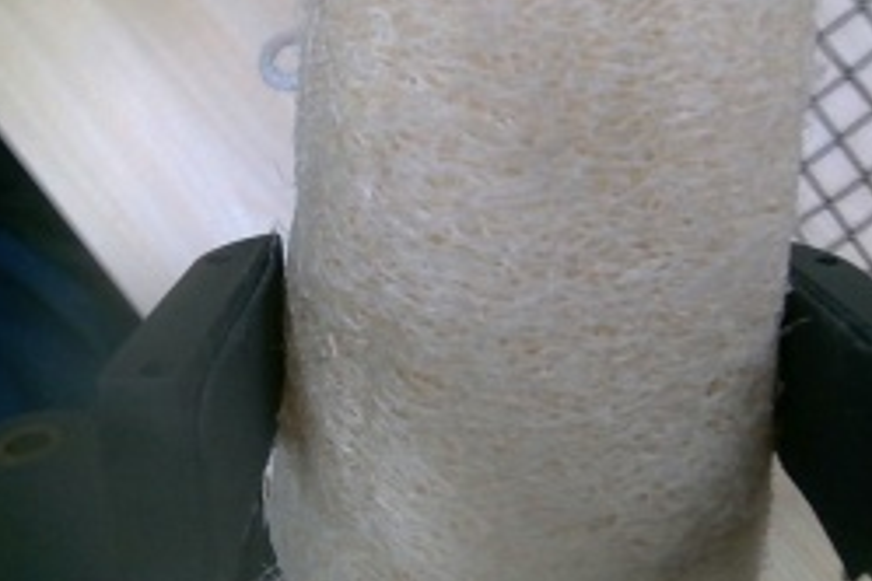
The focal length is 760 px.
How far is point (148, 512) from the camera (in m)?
0.068
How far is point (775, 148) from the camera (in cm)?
7.2
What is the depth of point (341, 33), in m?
0.072
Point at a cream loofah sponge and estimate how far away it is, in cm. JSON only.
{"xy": [544, 243], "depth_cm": 6.9}
